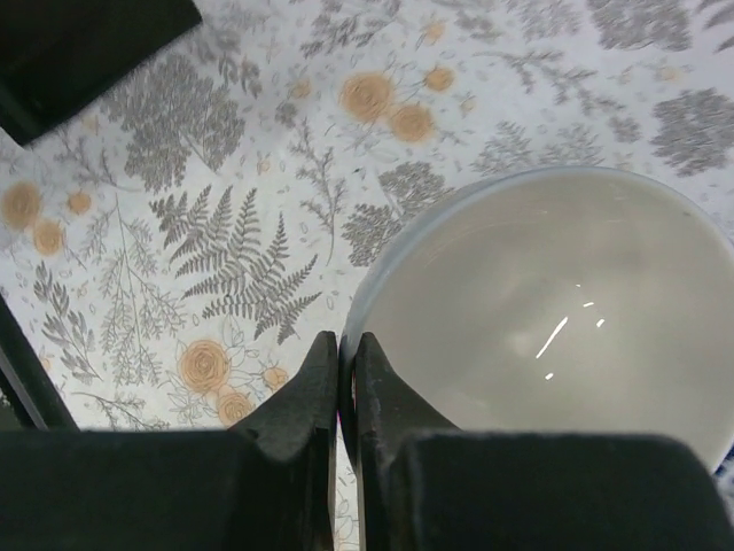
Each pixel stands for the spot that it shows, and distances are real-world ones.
Question: how far point x=33, y=189 from point x=547, y=355
Answer: ~42.8 centimeters

Question: Are the camera and point x=6, y=152 less than 20 centimeters apart?
Answer: no

Question: Give an estimate of the distance between point x=123, y=64 and point x=662, y=372.
Answer: ~22.3 centimeters

Question: which of point x=493, y=214 and point x=48, y=266 does the camera see from farther away
Answer: point x=48, y=266

Question: Along the viewing direction, how far away is point x=662, y=372?
Answer: ~16.3 centimeters

Question: What's the depth of point x=547, y=355 in this frame?
Answer: ~17.1 centimeters

